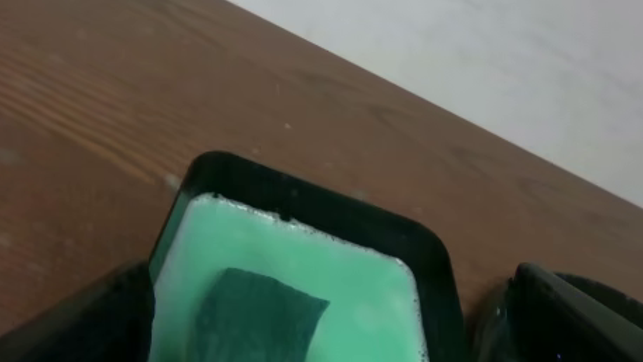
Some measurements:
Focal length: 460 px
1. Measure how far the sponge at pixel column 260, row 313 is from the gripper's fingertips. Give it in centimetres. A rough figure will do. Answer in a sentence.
The straight-line distance between the gripper tips and the sponge at pixel column 260, row 313 is 16 cm.
